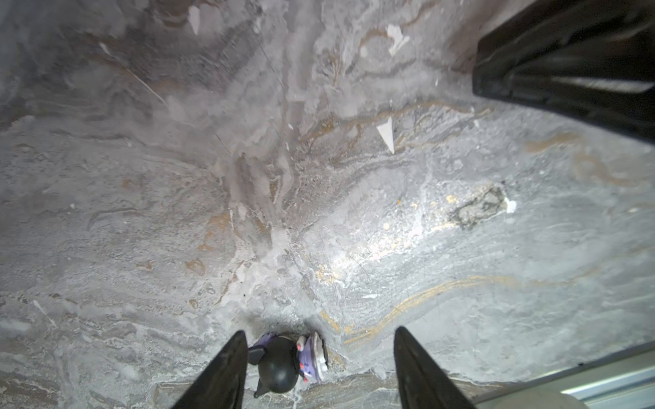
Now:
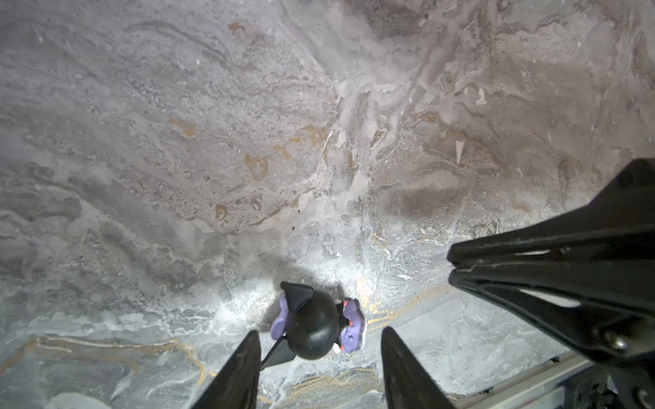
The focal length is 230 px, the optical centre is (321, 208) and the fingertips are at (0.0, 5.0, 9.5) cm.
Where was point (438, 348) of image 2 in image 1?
[449, 346]
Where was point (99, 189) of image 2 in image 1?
[134, 315]
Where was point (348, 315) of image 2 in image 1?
[302, 358]
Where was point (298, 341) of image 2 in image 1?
[267, 383]
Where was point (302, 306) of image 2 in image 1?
[260, 360]
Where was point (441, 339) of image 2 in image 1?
[451, 338]
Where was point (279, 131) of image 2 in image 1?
[194, 234]
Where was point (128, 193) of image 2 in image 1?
[146, 312]
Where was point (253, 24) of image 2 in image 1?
[133, 172]
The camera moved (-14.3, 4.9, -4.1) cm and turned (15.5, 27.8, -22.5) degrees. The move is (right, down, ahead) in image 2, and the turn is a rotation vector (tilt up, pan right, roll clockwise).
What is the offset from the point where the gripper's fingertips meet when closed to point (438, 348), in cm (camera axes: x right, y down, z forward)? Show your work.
Same point in image 1: (449, 346)
Lens distortion: small
Without the rotation = (449, 346) rotated by (-15.5, -27.8, 22.5) degrees = (261, 455)
Parallax in x = 261 − 438 = -177 px
Pixels from centre = 261 − 321 = -60 px
Depth = (focal length × move right − pixels from centre × move ahead) ÷ parallax = (230 × (-14.3) − (-60) × (-4.1)) ÷ (-177) = (-3289 − 246) ÷ (-177) = -3535 ÷ (-177) = 20.0 cm
Right of the camera ≈ 10.2 cm
Down from the camera ≈ 11.4 cm
Offset = (right, down, depth) − fingertips = (10.2, 11.4, 20.0) − (0.0, 5.0, 9.5) = (10.2, 6.4, 10.5) cm
Would closing now pinch that exact spot? no
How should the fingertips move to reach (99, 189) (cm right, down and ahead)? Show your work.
Same point in image 1: (134, 315)
Lens distortion: small
Without the rotation = (134, 315) rotated by (-15.5, -27.8, 22.5) degrees = (-489, 349)
Parallax in x = -489 − 99 = -588 px
Pixels from centre = -489 − 321 = -810 px
Depth = (focal length × move right − pixels from centre × move ahead) ÷ parallax = (230 × (-14.3) − (-810) × (-4.1)) ÷ (-588) = (-3289 − 3321) ÷ (-588) = -6610 ÷ (-588) = 11.2 cm
Right of the camera = (x − centre x) × depth ÷ focal length = (99 − 321) × 11.2 ÷ 230 = -10.8 cm
Down from the camera = (y − centre y) × depth ÷ focal length = (189 − 208) × 11.2 ÷ 230 = -0.9 cm
Offset = (right, down, depth) − fingertips = (-10.8, -0.9, 11.2) − (0.0, 5.0, 9.5) = (-10.8, -5.9, 1.7) cm
Would closing now pinch that exact spot? no
